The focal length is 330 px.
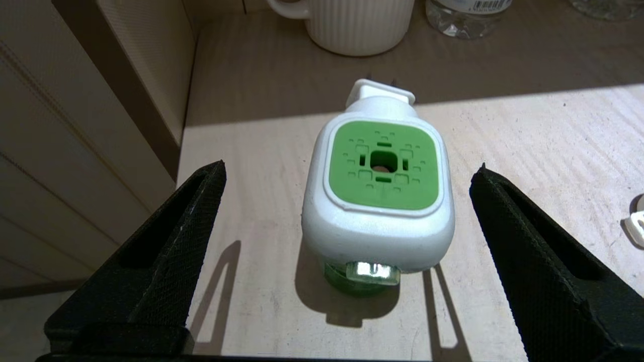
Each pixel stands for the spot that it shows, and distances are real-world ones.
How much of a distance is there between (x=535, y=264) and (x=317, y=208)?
6.1 centimetres

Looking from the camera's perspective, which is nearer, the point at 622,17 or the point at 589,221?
the point at 589,221

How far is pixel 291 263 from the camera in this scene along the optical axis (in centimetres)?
17.4

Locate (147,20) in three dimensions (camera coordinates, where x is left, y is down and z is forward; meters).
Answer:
(0.102, -0.097, 0.190)

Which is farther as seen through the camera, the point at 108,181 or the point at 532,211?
the point at 108,181

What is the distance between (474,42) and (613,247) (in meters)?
0.196

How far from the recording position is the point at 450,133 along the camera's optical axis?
0.744ft

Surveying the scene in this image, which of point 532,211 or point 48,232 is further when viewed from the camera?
point 48,232

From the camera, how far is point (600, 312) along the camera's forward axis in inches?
2.62

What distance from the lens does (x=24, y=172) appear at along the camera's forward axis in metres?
0.538

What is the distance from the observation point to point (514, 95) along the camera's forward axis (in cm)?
24.9

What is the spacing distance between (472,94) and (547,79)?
0.068m

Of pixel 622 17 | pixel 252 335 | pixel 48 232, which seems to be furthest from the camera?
pixel 48 232

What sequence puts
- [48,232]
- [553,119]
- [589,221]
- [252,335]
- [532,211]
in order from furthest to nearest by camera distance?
[48,232], [553,119], [589,221], [252,335], [532,211]

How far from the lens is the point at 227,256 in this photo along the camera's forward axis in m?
0.176

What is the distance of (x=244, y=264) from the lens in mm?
174

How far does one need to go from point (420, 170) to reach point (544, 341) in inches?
2.18

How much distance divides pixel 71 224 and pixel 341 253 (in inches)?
31.52

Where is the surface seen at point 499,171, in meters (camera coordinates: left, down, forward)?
(-0.114, -0.009, 0.208)

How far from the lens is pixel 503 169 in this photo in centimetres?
20.9

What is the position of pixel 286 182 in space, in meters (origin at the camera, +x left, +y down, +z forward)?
(0.022, -0.002, 0.204)

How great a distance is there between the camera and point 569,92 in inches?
9.88

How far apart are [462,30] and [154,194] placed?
1.926ft
